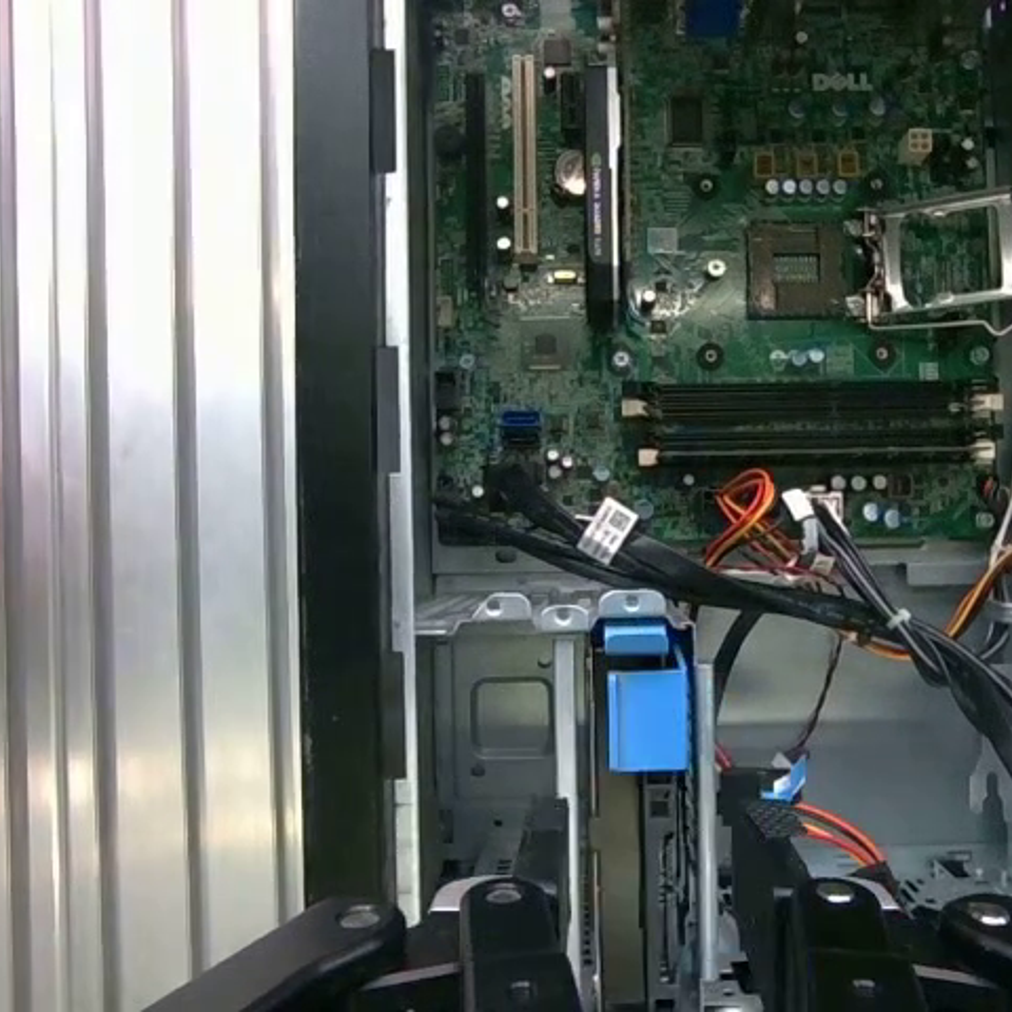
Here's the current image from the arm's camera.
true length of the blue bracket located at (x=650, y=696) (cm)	3.9
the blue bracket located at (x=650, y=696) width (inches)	0.9
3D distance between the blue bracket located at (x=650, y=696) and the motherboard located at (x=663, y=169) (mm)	247
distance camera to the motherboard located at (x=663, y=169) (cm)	36.5
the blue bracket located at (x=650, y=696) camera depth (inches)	8.7
